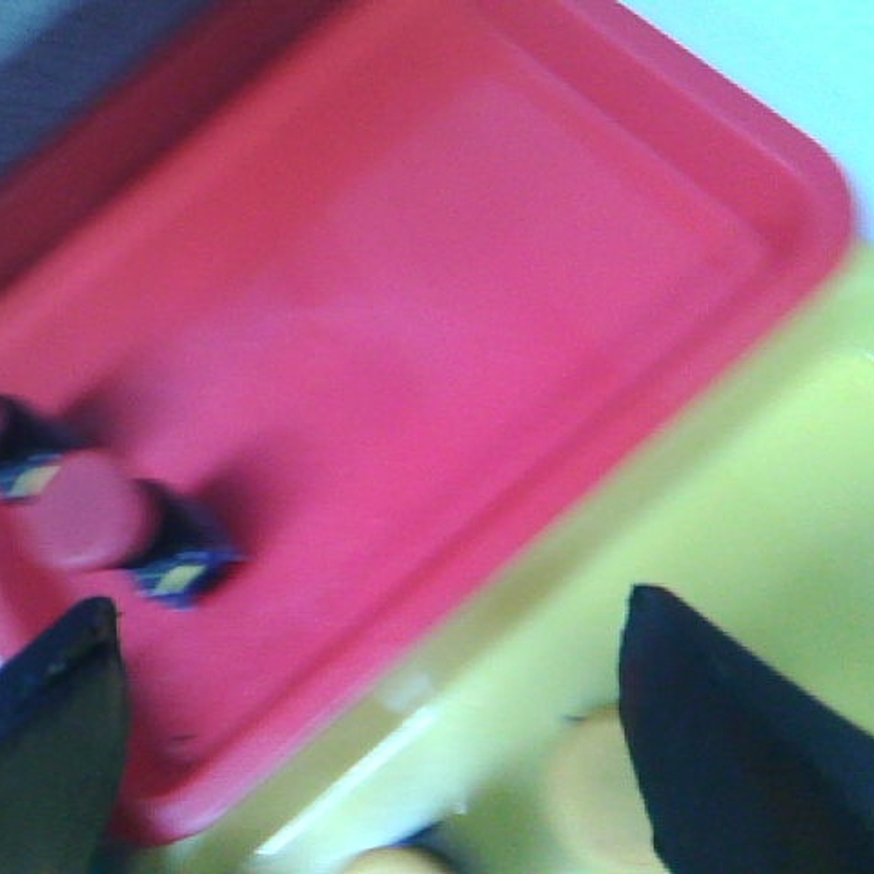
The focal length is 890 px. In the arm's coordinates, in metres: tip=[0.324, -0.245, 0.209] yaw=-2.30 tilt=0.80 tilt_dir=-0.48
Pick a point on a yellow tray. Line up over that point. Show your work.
Yellow tray: at (811, 528)
Spot straight below the gripper: (542, 744)
Gap right in the picture ~ 0.091 m
Gap up in the picture ~ 0.062 m
Picture right, in the arm's axes = (cos(yaw), sin(yaw)) = (cos(-2.30), sin(-2.30)) = (-0.666, -0.746)
Picture up, in the arm's axes = (-sin(yaw), cos(yaw)) = (0.746, -0.666)
Move = gap right * picture right + gap up * picture up = 0.091 * (-0.666, -0.746) + 0.062 * (0.746, -0.666) = (-0.014, -0.109) m
Goal = tip + move = (0.324, -0.245) + (-0.014, -0.109) = (0.310, -0.354) m
Length of the move = sqrt((-0.014)**2 + (-0.109)**2) = 0.110 m
Lined up before moving (within 0.02 m)? 0.110 >= 0.02, so no
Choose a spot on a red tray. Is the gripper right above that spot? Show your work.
Red tray: at (519, 274)
Spot straight below the gripper: (542, 744)
Gap right in the picture ~ 0.009 m (measured in the arm's xy plane; from this camera angle, the point appears left of the landing spot)
Gap up in the picture ~ 0.166 m
Picture right, in the arm's axes = (cos(yaw), sin(yaw)) = (cos(-2.30), sin(-2.30)) = (-0.666, -0.746)
Picture up, in the arm's axes = (-sin(yaw), cos(yaw)) = (0.746, -0.666)
Move = gap right * picture right + gap up * picture up = 0.009 * (-0.666, -0.746) + 0.166 * (0.746, -0.666) = (0.118, -0.117) m
Goal = tip + move = (0.324, -0.245) + (0.118, -0.117) = (0.442, -0.362) m
Length of the move = sqrt(0.118**2 + (-0.117)**2) = 0.166 m
Lined up (within 0.02 m)? 0.166 >= 0.02, so no
